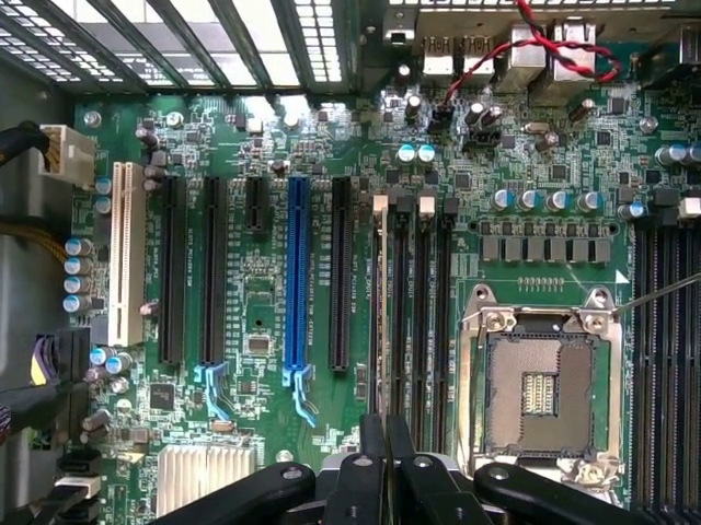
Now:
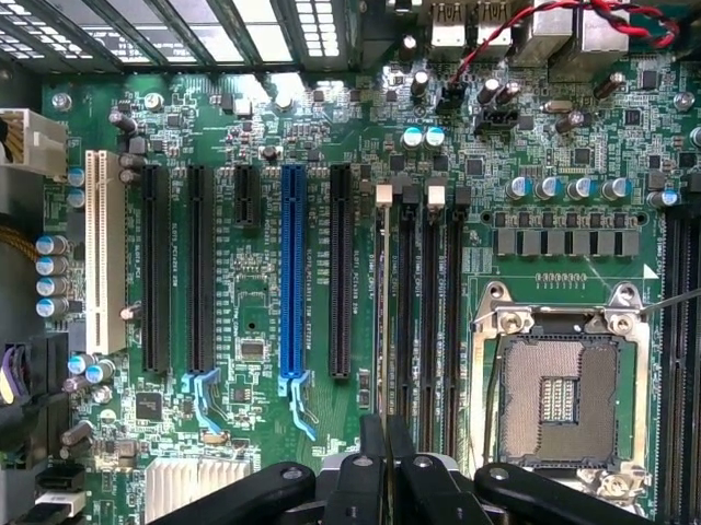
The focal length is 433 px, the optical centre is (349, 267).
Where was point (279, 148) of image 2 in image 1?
[287, 162]
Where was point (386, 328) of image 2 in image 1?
[384, 326]
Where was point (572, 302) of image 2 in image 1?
[550, 303]
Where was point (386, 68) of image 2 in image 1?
[383, 92]
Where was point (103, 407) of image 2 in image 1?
[120, 397]
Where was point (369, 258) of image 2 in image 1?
[366, 262]
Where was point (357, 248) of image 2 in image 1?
[356, 253]
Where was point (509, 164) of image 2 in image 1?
[494, 179]
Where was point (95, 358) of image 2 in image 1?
[115, 351]
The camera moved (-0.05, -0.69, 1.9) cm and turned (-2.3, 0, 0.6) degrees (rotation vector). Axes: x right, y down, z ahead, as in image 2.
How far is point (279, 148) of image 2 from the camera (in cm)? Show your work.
In image 1: (287, 162)
Lens distortion: small
Without the rotation = (287, 162) rotated by (2.3, 0, -0.6) degrees = (285, 144)
Shift in x = 285 - 279 = 6 px, too small to triangulate
Depth ≈ 19.0 cm
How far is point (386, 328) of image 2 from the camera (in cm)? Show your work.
In image 1: (384, 326)
Lens distortion: small
Without the rotation = (384, 326) rotated by (2.3, 0, -0.6) degrees = (384, 308)
Shift in y = 308 - 328 = -20 px
Pixels from centre = 308 - 267 = 41 px
Depth = (focal length × move down - pixels from centre × move ahead) / shift = (433 × (-0.69) - 41 × 1.9) / (-20) = (-298.77 - 77.9) / (-20) = -376.67 / (-20) = 18.8 cm
